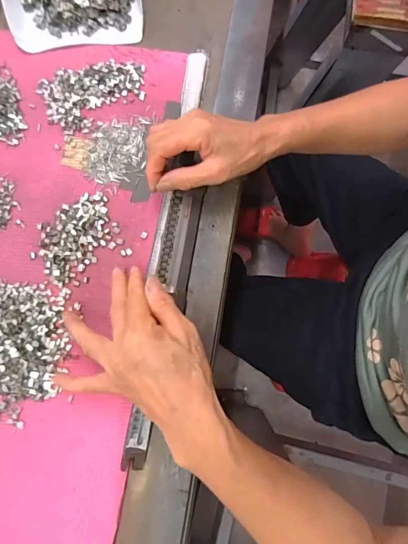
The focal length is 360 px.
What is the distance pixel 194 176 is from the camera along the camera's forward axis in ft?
1.089

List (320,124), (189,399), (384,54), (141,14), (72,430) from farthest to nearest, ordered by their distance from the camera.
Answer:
(384,54) > (141,14) > (72,430) > (320,124) > (189,399)

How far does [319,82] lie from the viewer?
580 mm

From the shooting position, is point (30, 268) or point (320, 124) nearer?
point (320, 124)

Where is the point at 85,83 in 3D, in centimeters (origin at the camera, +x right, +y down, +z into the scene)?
(-13.1, -21.5, 39.9)

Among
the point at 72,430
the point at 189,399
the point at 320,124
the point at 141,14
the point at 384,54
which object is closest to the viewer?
the point at 189,399

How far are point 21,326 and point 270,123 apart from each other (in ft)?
1.029

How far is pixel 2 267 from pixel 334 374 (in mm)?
425

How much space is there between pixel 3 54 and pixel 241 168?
32.2 centimetres

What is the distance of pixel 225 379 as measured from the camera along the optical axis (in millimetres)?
1049

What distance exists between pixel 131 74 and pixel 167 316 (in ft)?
0.924

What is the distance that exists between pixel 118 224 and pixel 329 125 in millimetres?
240

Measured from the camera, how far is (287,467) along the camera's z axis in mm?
318

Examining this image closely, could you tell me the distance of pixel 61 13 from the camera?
1.342ft

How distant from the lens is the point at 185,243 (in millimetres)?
378

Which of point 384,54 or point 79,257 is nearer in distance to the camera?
point 79,257

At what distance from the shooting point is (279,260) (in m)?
1.064

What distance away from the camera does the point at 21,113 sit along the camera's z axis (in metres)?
0.411

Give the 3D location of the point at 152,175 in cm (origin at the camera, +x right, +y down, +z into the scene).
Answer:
(-4.6, -9.4, 33.9)

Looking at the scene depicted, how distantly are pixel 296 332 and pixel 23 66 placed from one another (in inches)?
19.40

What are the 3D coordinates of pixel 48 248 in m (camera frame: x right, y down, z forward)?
(-0.155, -0.028, 0.389)

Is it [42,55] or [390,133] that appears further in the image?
[42,55]

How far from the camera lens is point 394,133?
1.143 feet
